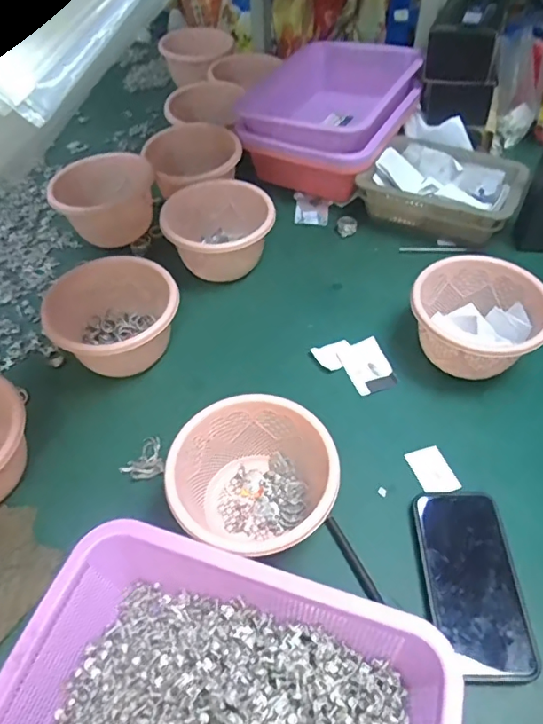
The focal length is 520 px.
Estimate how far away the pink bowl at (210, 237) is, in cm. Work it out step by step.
Edge pixels: (158, 220), (275, 220)
Actual size ≈ 16.2 cm
Size in the image = 275 - 158 = 117 px
Depth = focal length * actual size / size in the image = 520 * 16.2 / 117 = 72.0 cm
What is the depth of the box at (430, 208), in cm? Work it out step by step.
Edge pixels: (357, 175), (513, 214)
Actual size ≈ 24.6 cm
Size in the image = sqrt((513 - 357)^2 + (214 - 175)^2) = 161 px
Depth = focal length * actual size / size in the image = 520 * 24.6 / 161 = 79.5 cm
